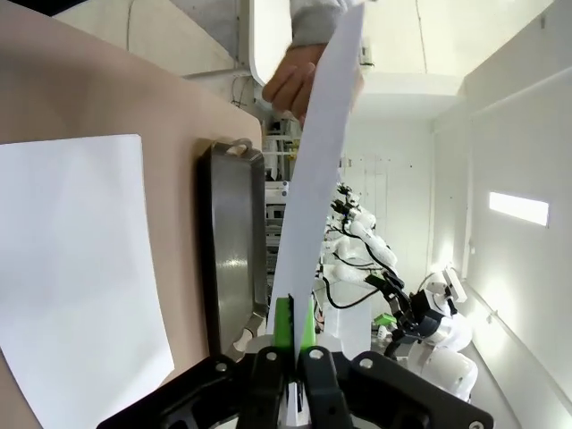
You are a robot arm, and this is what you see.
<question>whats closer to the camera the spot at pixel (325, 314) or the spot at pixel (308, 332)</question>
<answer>The spot at pixel (308, 332) is closer.</answer>
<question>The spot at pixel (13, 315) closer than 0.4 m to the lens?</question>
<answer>Yep.</answer>
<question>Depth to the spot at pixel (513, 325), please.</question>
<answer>It's about 2.30 m away.</answer>
